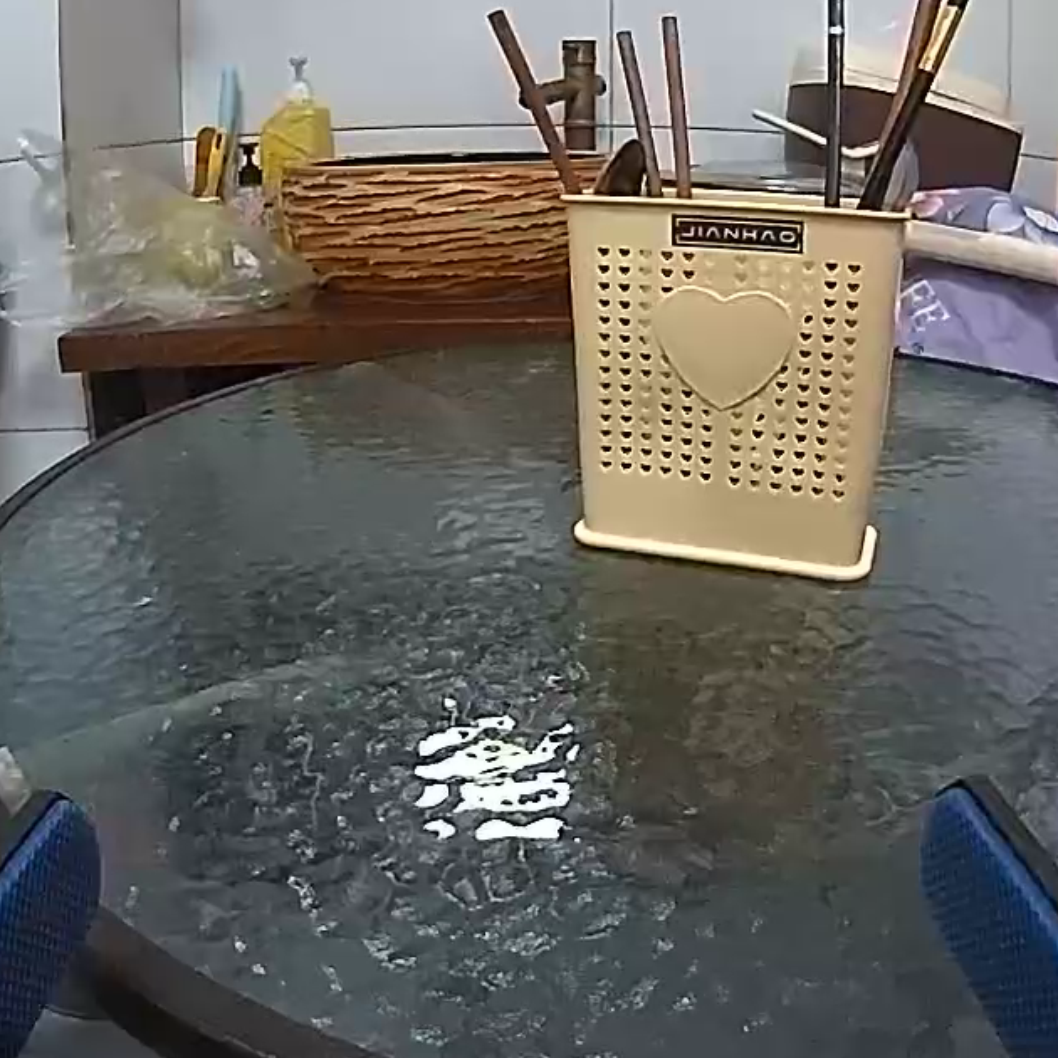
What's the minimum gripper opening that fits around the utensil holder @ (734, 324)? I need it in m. I'd estimate 0.131 meters.
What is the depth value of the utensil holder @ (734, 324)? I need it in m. About 0.403 meters from the camera.
